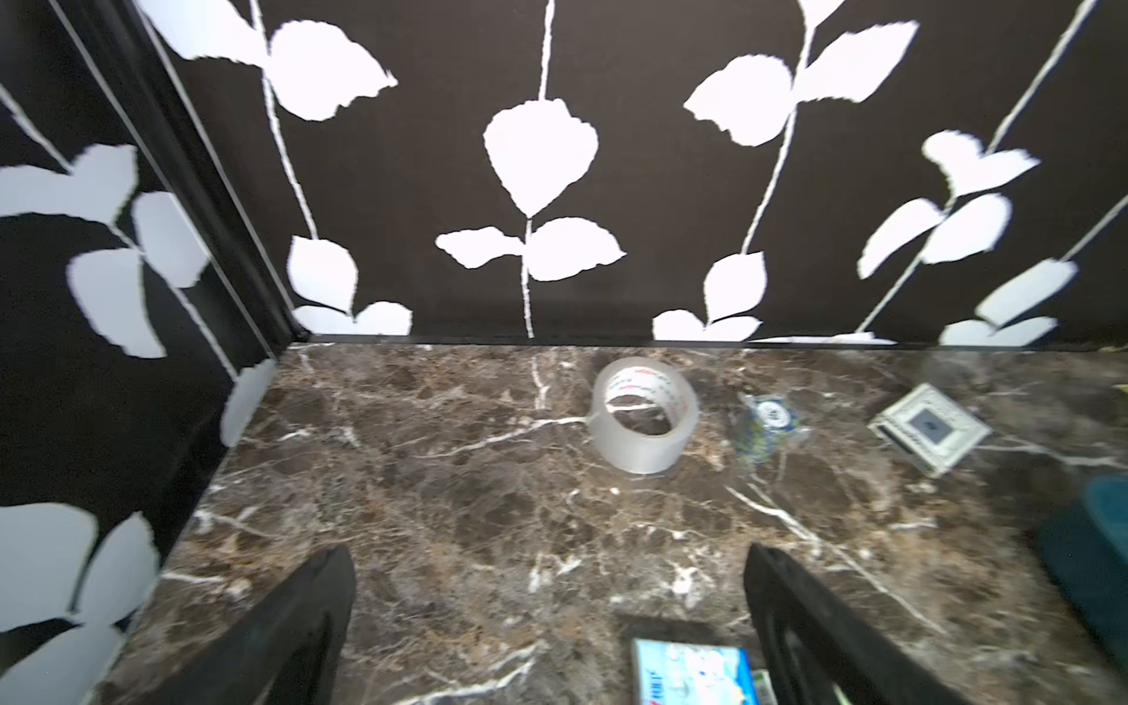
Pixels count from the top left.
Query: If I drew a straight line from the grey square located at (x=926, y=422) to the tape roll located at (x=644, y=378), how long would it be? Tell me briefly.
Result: 288 millimeters or so.
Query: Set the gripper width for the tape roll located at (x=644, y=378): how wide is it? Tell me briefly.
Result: Roughly 92 millimeters.
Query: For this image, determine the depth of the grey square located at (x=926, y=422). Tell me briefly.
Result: 401 millimeters, roughly.
